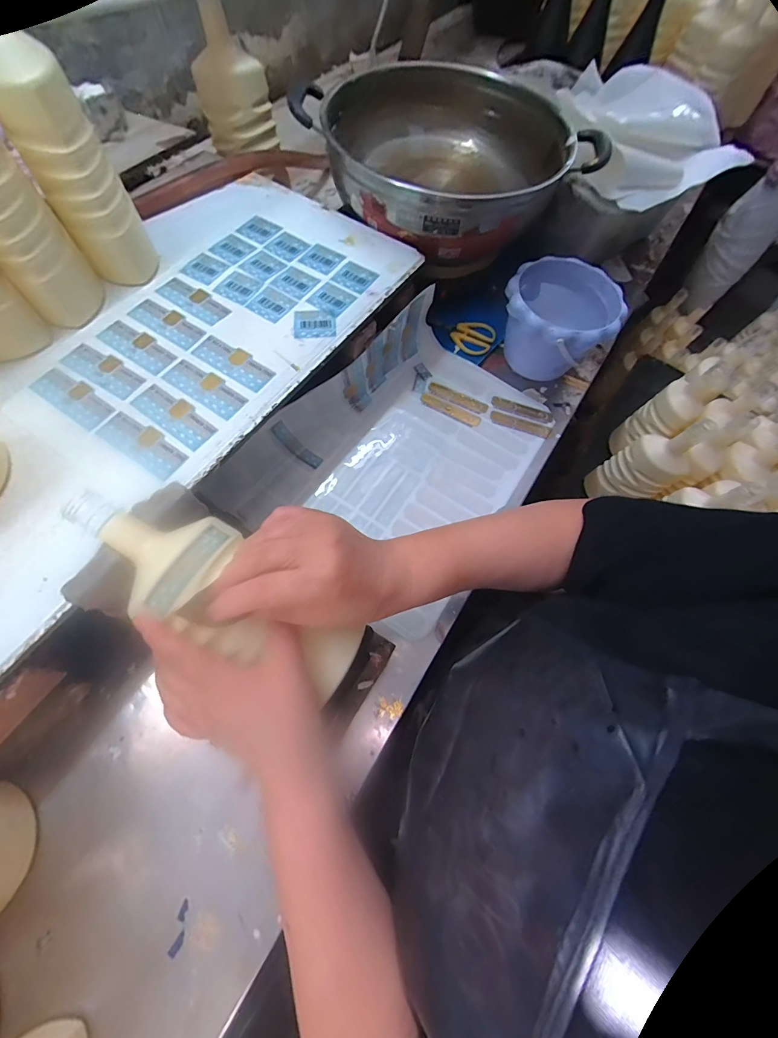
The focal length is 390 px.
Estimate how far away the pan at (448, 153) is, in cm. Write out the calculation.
Edge pixels: (326, 155), (610, 155)
Physical span ≈ 39.6 cm
Span in the image = 610 − 326 = 284 px
Depth = focal length × physical span ÷ span in the image = 390 × 39.6 ÷ 284 = 54.4 cm
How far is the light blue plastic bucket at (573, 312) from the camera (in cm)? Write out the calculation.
Edge pixels: (548, 256), (548, 383)
Physical span ≈ 18.6 cm
Span in the image = 383 − 256 = 127 px
Depth = focal length × physical span ÷ span in the image = 390 × 18.6 ÷ 127 = 57.1 cm
